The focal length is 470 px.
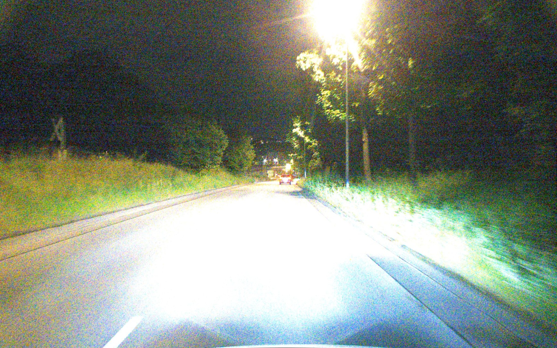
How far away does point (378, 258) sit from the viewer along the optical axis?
8.63 meters

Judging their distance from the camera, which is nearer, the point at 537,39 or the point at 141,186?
the point at 537,39

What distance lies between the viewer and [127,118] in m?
56.0

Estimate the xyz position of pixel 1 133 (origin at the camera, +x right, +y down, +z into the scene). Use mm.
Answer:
(-23493, -2978, 39150)

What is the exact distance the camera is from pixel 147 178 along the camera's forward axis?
25.7 metres

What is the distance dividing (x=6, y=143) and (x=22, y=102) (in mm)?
4154

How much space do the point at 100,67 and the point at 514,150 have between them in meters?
46.2

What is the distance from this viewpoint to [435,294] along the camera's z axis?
19.9 ft

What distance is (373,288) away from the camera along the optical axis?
6318 millimetres

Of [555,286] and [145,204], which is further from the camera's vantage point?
[145,204]

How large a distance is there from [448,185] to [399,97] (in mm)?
3546

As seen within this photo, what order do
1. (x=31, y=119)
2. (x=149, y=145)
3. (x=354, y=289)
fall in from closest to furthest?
1. (x=354, y=289)
2. (x=31, y=119)
3. (x=149, y=145)

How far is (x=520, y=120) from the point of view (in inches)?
648

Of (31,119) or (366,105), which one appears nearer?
(366,105)

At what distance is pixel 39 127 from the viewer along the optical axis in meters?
40.0

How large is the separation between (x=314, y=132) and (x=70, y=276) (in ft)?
99.0

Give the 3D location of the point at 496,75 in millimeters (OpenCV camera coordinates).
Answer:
(8903, -3806, 19508)

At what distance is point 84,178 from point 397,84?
486 inches

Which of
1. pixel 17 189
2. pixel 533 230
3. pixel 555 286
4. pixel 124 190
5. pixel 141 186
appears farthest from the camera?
pixel 141 186

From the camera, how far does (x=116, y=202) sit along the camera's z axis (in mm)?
15855

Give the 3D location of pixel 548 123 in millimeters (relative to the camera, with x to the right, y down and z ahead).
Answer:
(9184, -1590, 16232)

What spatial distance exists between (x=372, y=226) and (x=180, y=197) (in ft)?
51.0

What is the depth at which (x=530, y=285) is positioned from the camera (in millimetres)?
4349
